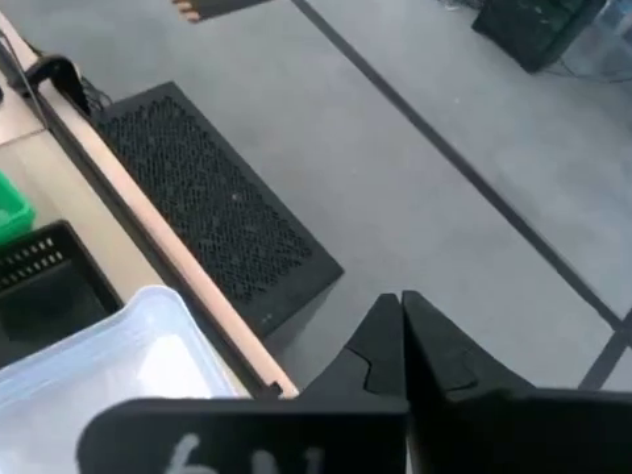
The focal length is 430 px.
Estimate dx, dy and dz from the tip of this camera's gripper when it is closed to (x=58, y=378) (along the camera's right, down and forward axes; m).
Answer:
(-0.238, 0.102, 0.270)

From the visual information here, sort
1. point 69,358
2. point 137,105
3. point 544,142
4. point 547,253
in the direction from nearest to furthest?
point 69,358
point 137,105
point 547,253
point 544,142

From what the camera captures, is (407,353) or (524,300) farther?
(524,300)

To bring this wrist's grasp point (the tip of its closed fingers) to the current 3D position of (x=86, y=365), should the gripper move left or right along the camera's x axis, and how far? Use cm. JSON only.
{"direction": "left", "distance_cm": 21.7}

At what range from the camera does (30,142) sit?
515 mm

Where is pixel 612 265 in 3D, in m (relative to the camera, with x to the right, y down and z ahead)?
(1.342, 0.128, 1.801)

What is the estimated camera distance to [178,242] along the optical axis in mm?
540

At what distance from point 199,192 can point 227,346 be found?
0.47m

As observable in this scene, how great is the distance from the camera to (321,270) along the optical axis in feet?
2.84

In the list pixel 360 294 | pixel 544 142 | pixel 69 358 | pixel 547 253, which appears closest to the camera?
pixel 69 358

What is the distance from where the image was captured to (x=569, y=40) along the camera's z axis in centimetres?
212.8

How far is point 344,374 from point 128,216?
1.691 feet

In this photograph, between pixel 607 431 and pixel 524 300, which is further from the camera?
pixel 524 300

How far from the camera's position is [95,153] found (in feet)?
1.85

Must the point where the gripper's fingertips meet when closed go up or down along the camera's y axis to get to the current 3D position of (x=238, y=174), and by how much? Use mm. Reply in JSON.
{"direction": "up", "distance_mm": 153}

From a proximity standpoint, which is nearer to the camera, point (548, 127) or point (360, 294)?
point (360, 294)

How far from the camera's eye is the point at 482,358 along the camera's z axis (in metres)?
0.07

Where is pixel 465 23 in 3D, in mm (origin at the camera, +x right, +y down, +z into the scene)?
(863, -1235, 2377)

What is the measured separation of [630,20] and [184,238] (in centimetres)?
290.1

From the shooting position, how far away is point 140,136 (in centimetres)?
91.8

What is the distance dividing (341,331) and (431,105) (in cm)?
120.6

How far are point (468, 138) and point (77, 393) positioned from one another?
1.92 m

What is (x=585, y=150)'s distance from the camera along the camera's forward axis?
2110 millimetres

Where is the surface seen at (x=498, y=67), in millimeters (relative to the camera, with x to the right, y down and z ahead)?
(1006, -934, 2259)

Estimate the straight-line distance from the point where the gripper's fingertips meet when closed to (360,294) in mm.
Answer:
1404

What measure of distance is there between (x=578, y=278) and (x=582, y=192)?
19.47 inches

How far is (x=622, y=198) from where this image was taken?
200.7cm
